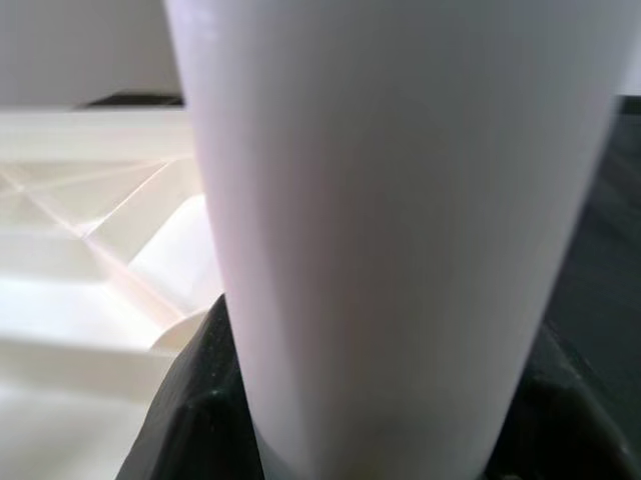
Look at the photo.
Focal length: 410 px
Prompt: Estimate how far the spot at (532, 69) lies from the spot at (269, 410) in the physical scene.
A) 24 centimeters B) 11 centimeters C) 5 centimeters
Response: C

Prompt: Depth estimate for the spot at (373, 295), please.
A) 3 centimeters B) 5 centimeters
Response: B

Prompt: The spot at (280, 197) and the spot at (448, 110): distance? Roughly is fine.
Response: 2 centimeters

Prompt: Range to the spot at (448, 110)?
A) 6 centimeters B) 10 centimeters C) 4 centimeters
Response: C

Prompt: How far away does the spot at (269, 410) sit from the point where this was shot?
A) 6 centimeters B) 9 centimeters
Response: A

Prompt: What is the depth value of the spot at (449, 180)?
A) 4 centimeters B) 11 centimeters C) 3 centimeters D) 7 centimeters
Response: A

